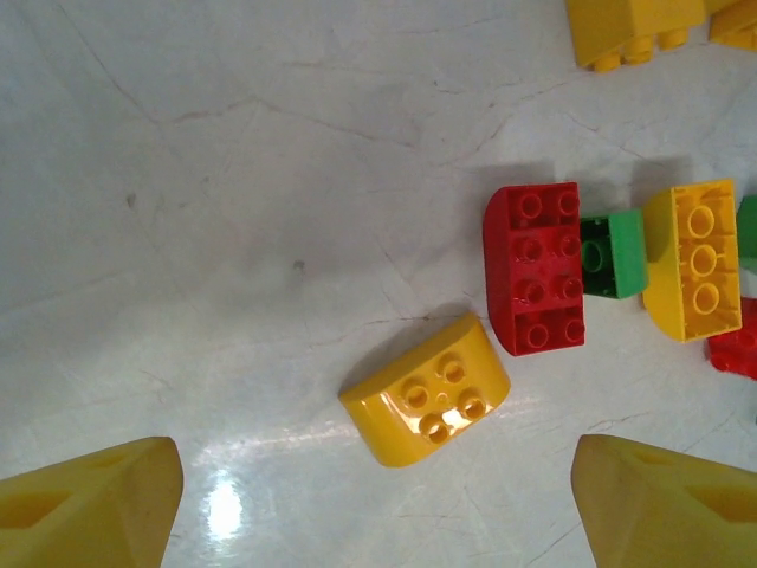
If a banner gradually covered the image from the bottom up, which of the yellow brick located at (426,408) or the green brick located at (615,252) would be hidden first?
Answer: the yellow brick
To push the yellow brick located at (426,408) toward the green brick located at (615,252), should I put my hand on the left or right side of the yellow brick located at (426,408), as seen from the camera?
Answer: left
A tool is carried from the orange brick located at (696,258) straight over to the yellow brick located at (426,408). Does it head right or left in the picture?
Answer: left
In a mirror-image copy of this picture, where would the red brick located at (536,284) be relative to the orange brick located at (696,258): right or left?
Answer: right
